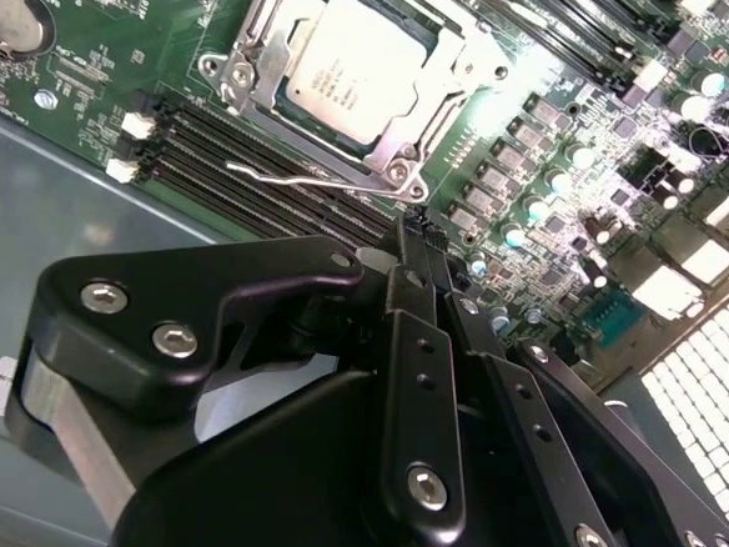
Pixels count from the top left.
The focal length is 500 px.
1. Looking at this photo, what's the depth of the cpu cover at pixel <467, 68>? Give it in centimetres. Roughly is fine.
About 18 cm
2. hey which is further back, pixel <407, 315> or pixel <171, 119>
Pixel <171, 119>
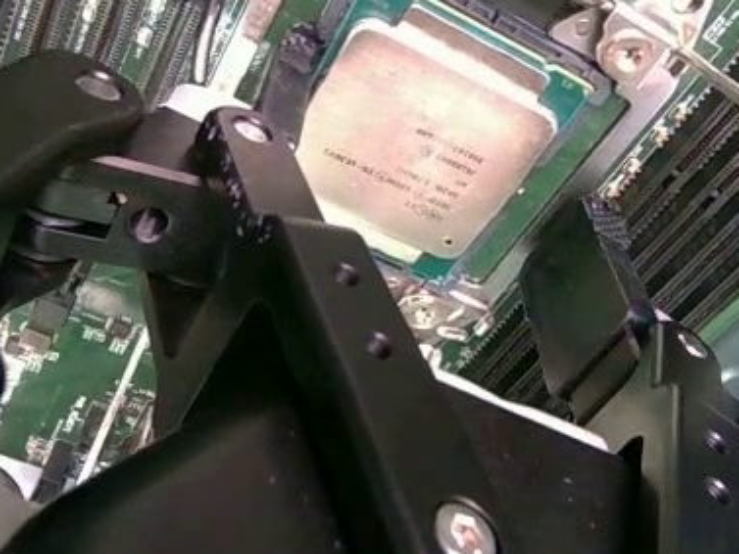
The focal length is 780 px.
3. Looking at this photo, what's the depth of the cpu at pixel <426, 147>? Give it in centimetres. Roughly is fine.
About 14 cm
4. hey which is further back, pixel <428, 337> or pixel <267, 139>
Pixel <428, 337>
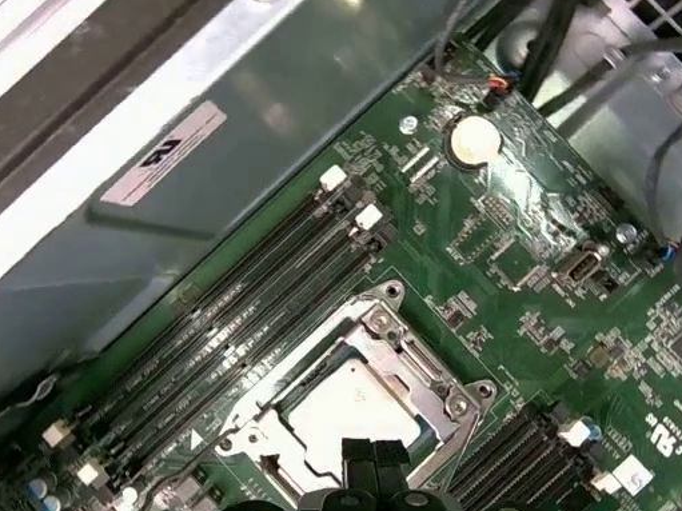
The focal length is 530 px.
5. Looking at this photo, what's the depth of pixel <621, 443>? Give it in centimetres. Roughly is fine.
About 22 cm
6. hey which is further back, the cpu at pixel <346, 410> or pixel <140, 170>
The cpu at pixel <346, 410>
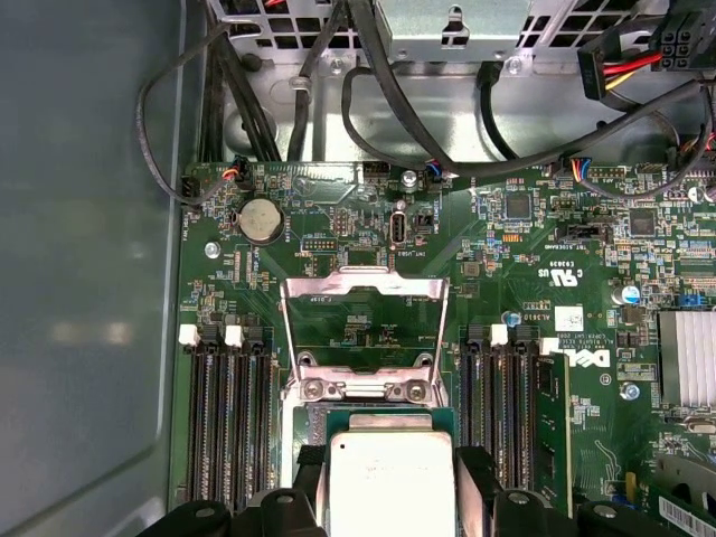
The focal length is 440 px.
7. Looking at this photo, what's the depth of the cpu cover at pixel <364, 278>? Give it in centimetres. Roughly is fine.
About 16 cm
8. hey which is further back, pixel <443, 59> or pixel <216, 216>
Pixel <216, 216>
